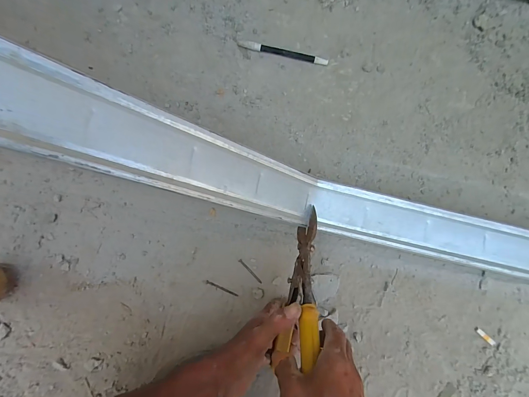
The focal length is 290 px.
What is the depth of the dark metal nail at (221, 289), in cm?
43.6
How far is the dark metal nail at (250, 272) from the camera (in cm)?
44.6
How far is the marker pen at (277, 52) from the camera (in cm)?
45.6
